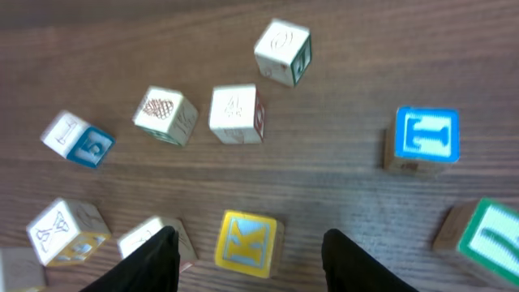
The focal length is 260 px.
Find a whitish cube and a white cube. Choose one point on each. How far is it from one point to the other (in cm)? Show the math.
Whitish cube: at (166, 114), depth ≈ 18.4 cm
White cube: at (284, 45), depth ≈ 18.3 cm
Offset in the image plane ≈ 9.5 cm
Depth offset = 18.4 - 18.3 = 0.1 cm
Straight-line distance = √(offset in the image plane² + depth offset²) = √(9.5² + 0.1²) = 9.5 cm
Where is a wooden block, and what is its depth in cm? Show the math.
Location: (67, 230)
Edge pixels: (46, 209), (87, 257)
Span in the image = √((87 - 46)² + (257 - 209)²) = 63 px
Physical span ≈ 4.4 cm
Depth = focal length · physical span / span in the image = 260 · 4.4 / 63 = 18.2 cm
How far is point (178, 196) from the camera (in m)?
0.19
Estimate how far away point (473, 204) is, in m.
0.13
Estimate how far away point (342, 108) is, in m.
0.19
